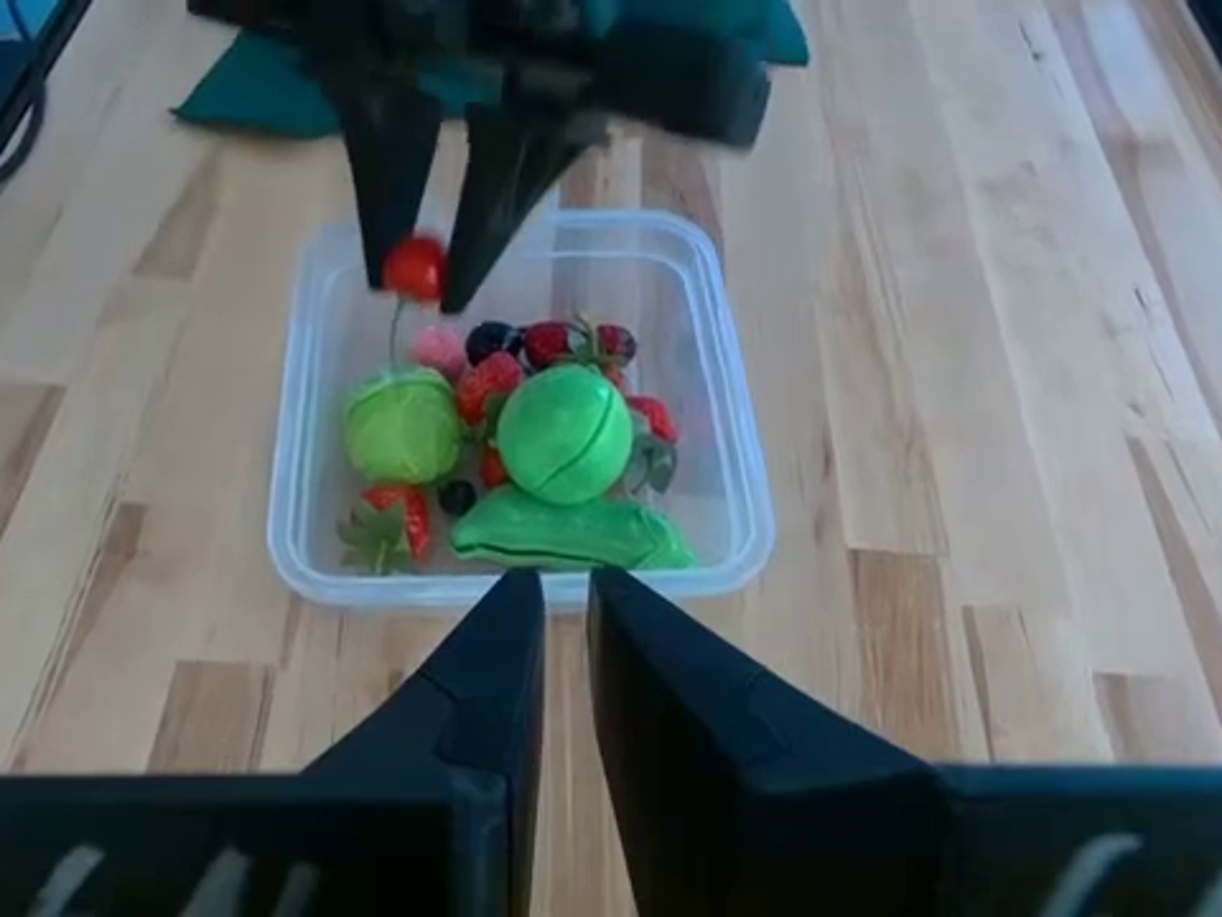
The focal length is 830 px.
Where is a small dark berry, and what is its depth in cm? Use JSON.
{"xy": [456, 495], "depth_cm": 34.0}
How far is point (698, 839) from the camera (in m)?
0.07
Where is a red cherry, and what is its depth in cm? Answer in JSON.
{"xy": [416, 263], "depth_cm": 27.3}
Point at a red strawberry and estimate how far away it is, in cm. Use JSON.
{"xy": [490, 380], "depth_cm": 34.3}
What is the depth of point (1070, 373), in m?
0.39
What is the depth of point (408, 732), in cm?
6.4
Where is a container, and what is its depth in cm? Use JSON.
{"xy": [619, 266], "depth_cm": 41.8}
